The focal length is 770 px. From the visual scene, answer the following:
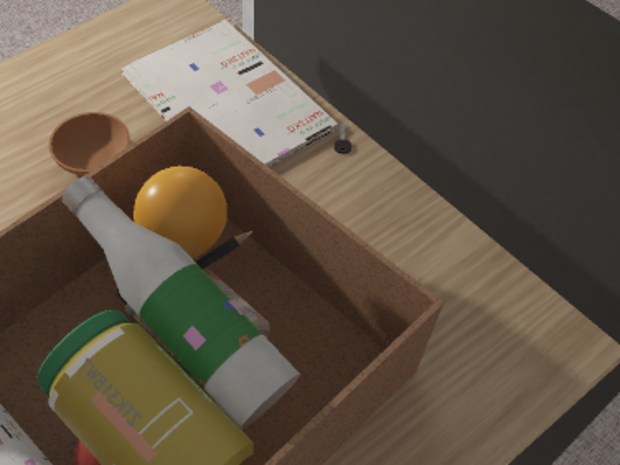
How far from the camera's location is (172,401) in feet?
1.71

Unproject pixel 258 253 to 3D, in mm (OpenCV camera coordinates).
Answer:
(-52, 21, 772)

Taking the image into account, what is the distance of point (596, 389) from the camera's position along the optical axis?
3.385ft

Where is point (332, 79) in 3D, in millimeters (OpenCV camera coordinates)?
(31, -220, 1133)

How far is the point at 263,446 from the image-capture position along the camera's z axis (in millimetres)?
652

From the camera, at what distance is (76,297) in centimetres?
72.6

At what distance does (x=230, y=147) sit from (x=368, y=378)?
0.25 metres

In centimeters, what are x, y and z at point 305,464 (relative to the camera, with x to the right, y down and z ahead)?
(-0.3, 18.2, 59.9)

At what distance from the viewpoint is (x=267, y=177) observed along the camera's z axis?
2.249 feet

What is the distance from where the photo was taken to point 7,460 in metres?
0.56

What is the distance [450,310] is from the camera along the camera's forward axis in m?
0.75

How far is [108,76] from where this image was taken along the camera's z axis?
91.4 cm

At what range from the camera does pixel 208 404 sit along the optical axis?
0.54m
